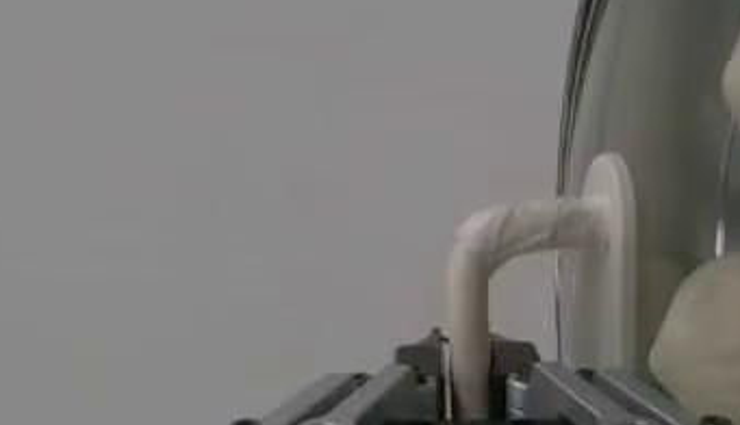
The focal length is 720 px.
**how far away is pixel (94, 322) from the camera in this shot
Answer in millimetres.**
459 millimetres

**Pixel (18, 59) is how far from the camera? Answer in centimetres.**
46 centimetres

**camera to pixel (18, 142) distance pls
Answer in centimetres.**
46 centimetres

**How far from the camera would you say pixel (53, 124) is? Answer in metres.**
0.46 metres

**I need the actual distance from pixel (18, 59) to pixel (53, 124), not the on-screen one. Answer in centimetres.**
5 centimetres

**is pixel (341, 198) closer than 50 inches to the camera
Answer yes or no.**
Yes

